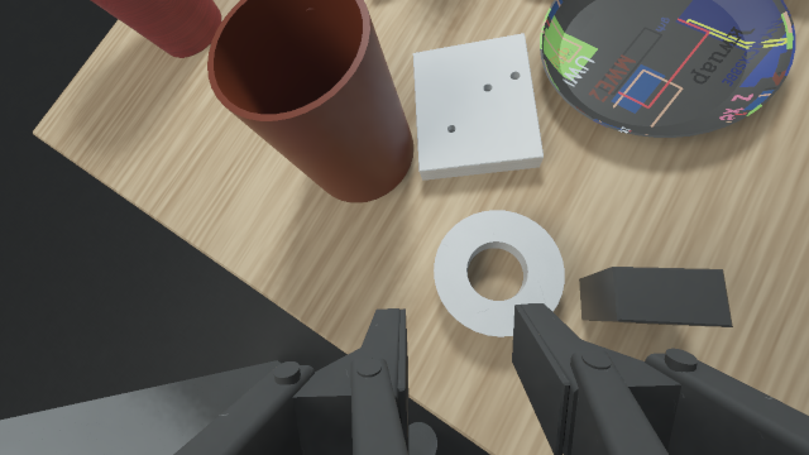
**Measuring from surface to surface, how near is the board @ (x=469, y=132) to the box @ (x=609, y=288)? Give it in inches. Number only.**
2.8

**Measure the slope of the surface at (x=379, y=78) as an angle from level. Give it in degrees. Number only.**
90

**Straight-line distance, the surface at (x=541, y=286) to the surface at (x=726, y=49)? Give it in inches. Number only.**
7.2

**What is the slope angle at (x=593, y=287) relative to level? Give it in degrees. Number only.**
90

